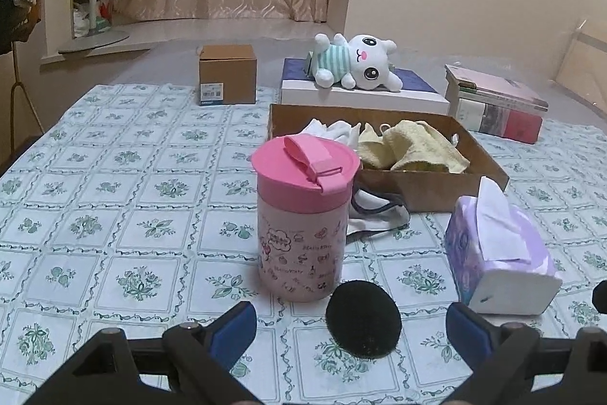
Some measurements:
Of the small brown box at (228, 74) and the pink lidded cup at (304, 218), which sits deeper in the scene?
The small brown box.
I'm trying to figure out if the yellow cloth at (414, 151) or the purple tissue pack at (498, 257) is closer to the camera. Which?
The purple tissue pack.
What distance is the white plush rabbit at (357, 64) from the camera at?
Approx. 67.8 centimetres.
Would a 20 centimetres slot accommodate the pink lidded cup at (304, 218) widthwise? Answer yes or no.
Yes.
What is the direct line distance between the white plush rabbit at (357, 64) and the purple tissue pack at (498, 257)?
Approx. 51.1 centimetres.
